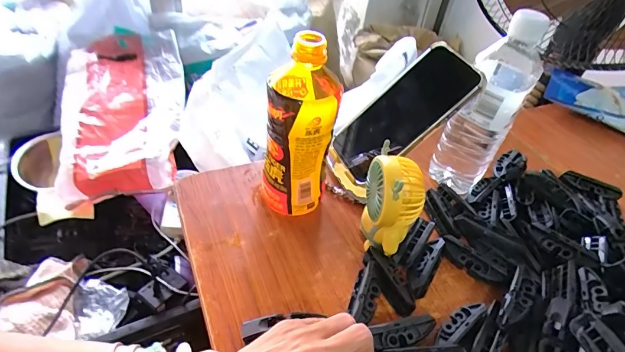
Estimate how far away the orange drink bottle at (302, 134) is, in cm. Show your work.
Edges: (317, 32), (279, 213)
Real size ≈ 18.9 cm
Apparent size = sqrt((317 - 279)^2 + (213 - 32)^2) = 185 px
Focal length ≈ 390 px
Distance = focal length * real size / apparent size = 390 * 18.9 / 185 = 39.8 cm
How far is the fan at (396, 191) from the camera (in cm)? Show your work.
Edges: (399, 155), (385, 255)
Real size ≈ 9.8 cm
Apparent size = sqrt((399 - 385)^2 + (255 - 155)^2) = 101 px
Distance = focal length * real size / apparent size = 390 * 9.8 / 101 = 37.8 cm
